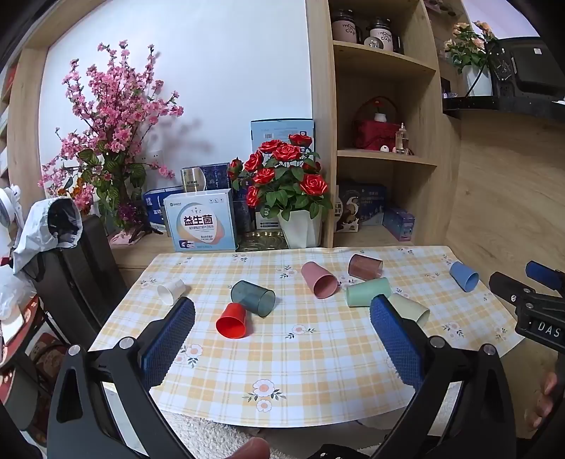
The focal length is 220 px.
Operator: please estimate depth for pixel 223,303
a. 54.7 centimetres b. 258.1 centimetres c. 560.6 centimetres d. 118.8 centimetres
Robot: a. 54.7 centimetres
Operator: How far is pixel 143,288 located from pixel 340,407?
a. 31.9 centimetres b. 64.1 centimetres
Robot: b. 64.1 centimetres
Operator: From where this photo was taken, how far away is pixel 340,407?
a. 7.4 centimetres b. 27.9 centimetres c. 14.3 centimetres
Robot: b. 27.9 centimetres
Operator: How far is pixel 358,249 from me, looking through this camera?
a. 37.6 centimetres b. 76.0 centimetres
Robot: b. 76.0 centimetres
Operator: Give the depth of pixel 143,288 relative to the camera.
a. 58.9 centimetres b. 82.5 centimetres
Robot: a. 58.9 centimetres
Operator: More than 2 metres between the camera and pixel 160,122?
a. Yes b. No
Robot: b. No
